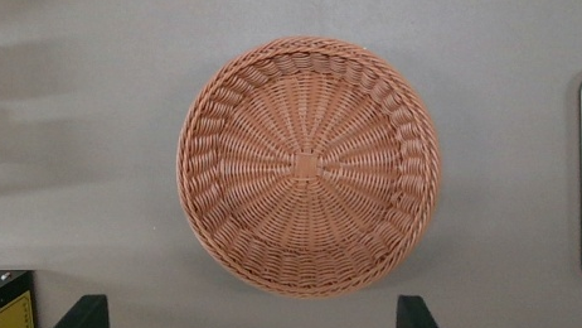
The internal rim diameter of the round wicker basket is 272 mm.
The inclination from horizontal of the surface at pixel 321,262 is 47°.
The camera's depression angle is 81°.
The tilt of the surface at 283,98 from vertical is 86°.
